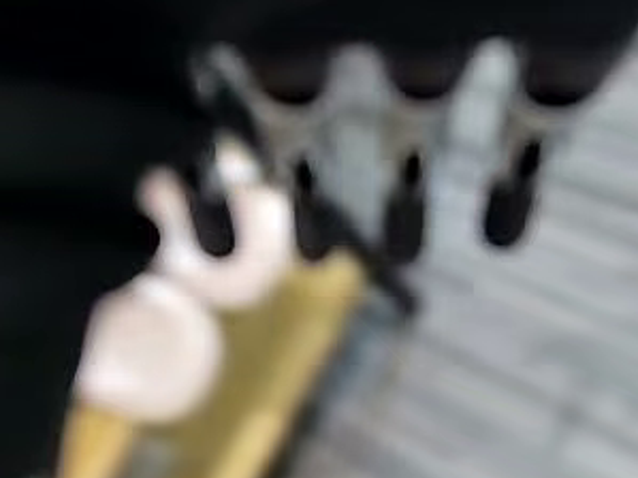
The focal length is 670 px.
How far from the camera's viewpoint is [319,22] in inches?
3.14

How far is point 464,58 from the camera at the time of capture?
0.296 feet

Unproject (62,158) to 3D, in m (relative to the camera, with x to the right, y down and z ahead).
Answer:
(-0.034, -0.010, 0.097)

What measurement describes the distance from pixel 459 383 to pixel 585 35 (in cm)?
68.4

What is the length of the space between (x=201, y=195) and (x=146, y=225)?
0.075 metres

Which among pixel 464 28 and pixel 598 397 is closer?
pixel 464 28

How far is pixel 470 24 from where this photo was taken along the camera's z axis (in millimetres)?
80

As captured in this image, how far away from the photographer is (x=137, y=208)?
11.4cm

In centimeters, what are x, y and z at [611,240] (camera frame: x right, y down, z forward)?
(32.1, 0.1, 73.0)

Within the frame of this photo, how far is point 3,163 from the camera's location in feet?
0.310

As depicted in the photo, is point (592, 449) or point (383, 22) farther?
point (592, 449)

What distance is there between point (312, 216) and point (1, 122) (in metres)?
0.083

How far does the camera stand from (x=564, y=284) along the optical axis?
0.728 meters

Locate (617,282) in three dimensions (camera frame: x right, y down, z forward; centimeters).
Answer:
(32.2, 4.6, 70.7)

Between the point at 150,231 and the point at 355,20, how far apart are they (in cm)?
5.4

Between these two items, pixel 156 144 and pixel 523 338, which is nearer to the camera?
pixel 156 144

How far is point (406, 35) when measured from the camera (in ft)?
0.268

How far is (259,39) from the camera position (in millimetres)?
84

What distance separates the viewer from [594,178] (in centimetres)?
76.9
